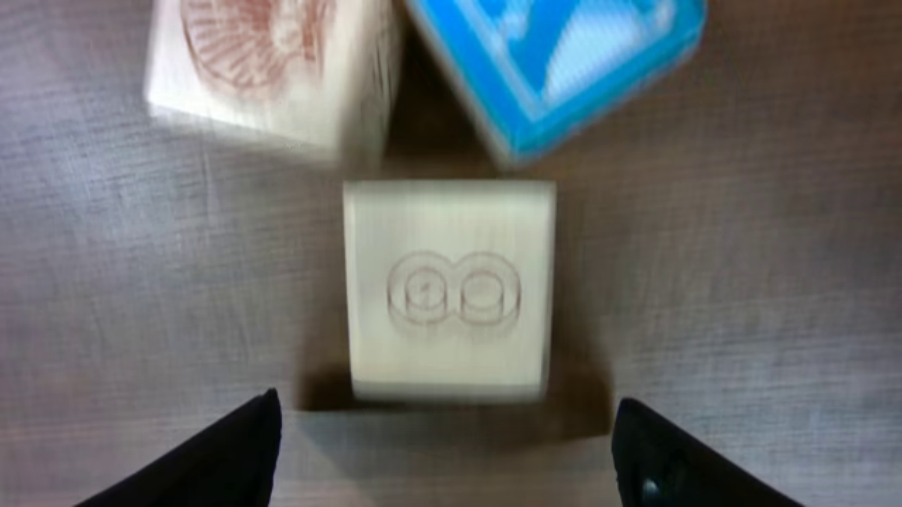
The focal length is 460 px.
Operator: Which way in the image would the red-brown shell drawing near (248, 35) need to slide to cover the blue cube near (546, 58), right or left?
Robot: right
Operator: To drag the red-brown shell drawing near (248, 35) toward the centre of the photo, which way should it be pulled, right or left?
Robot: right
